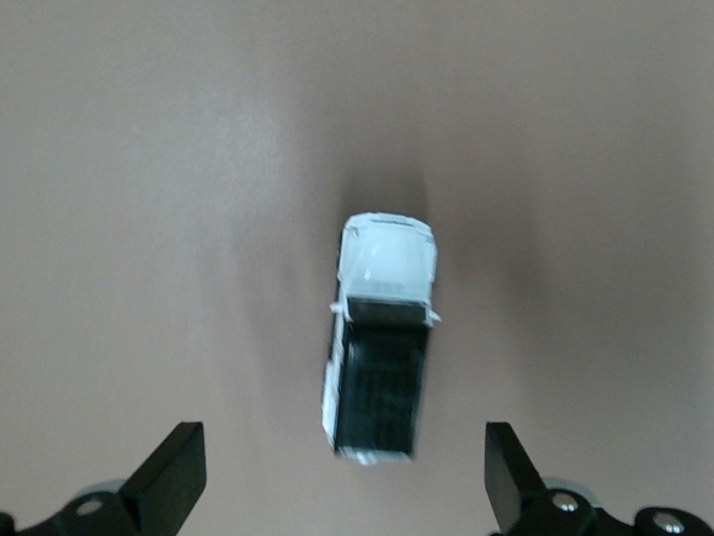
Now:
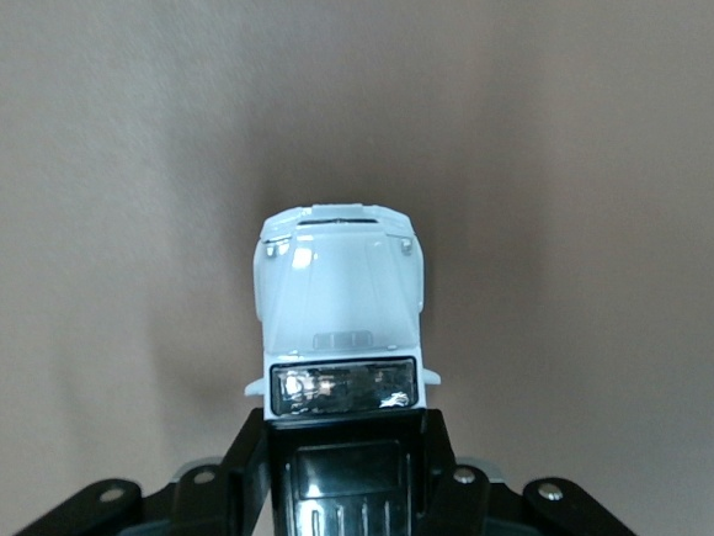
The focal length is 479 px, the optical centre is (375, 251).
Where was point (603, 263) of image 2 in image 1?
[524, 278]
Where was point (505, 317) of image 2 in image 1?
[462, 319]
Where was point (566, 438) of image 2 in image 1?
[516, 396]
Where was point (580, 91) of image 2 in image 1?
[493, 173]
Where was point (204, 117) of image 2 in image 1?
[265, 219]
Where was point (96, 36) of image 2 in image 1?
[202, 182]
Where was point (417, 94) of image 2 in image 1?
[389, 189]
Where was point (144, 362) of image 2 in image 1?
[242, 366]
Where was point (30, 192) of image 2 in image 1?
[172, 273]
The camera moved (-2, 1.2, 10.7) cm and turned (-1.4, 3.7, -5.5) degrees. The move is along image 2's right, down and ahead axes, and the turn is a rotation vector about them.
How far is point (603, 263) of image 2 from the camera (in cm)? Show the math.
Same point in image 1: (524, 278)
Lens distortion: small
Without the rotation = (524, 278) rotated by (1.4, -3.7, 5.5) degrees = (488, 278)
Parallax in x = 488 - 603 = -115 px
Pixels from centre = 488 - 375 = 113 px
Depth = (focal length * move right - pixels from centre * move ahead) / parallax = (479 * (-2) - 113 * 10.7) / (-115) = (-958 - 1209.1) / (-115) = -2167.1 / (-115) = 18.8 cm
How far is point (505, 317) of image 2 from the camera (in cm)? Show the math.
Same point in image 1: (462, 319)
Lens distortion: small
Without the rotation = (462, 319) rotated by (1.4, -3.7, 5.5) degrees = (424, 313)
Parallax in x = 424 - 505 = -81 px
Pixels from centre = 424 - 375 = 49 px
Depth = (focal length * move right - pixels from centre * move ahead) / parallax = (479 * (-2) - 49 * 10.7) / (-81) = (-958 - 524.3) / (-81) = -1482.3 / (-81) = 18.3 cm
